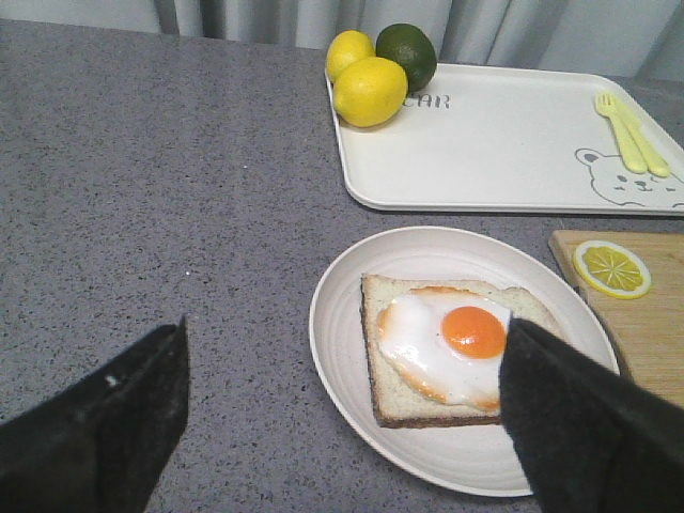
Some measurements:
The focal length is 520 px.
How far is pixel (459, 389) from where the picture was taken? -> 0.311 m.
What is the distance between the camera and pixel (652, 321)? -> 0.380 m.
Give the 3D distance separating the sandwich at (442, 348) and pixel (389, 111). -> 0.278 m.
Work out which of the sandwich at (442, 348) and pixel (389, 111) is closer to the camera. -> The sandwich at (442, 348).
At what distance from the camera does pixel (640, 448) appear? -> 0.070 m.
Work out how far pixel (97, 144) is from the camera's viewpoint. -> 0.469 m.
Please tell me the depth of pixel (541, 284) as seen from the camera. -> 0.385 m.
